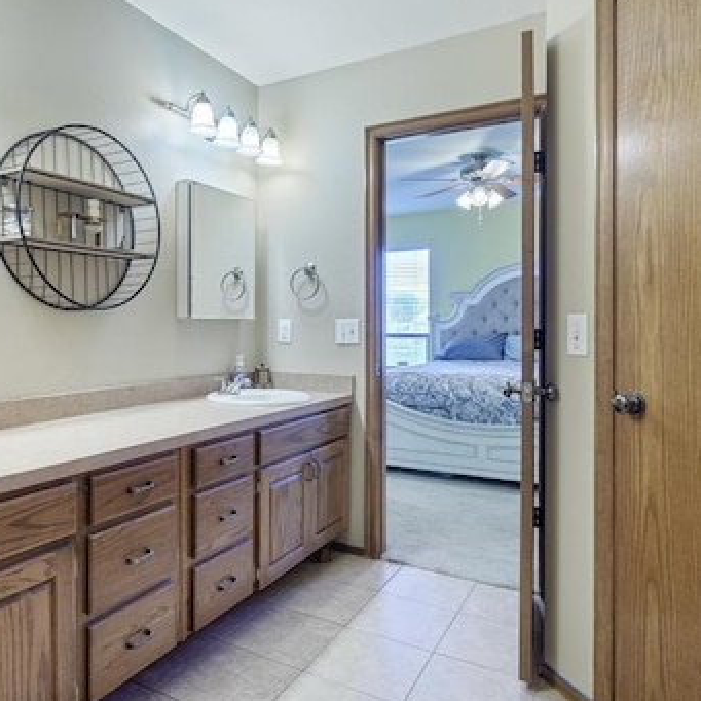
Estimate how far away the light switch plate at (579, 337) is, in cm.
175.6
